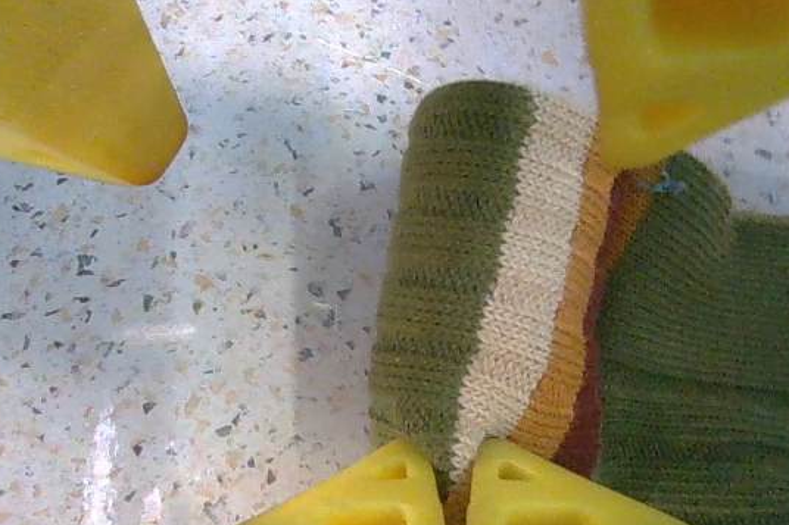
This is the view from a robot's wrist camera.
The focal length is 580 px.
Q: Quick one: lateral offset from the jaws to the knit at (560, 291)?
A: 0.7in to the right
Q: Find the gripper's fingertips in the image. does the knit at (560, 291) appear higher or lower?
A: higher
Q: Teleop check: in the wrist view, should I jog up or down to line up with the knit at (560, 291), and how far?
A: 1.0in up
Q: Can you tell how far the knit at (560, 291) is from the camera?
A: about 3.8in
